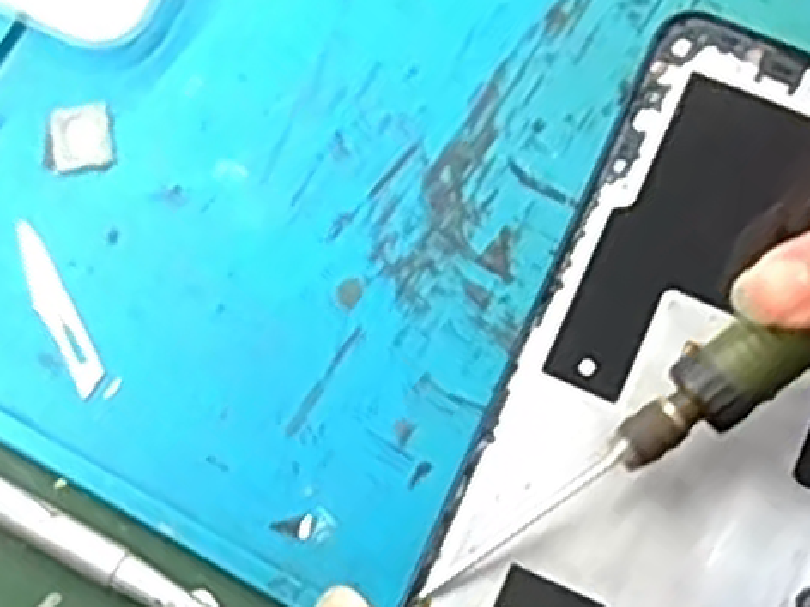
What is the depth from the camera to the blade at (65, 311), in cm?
26.0
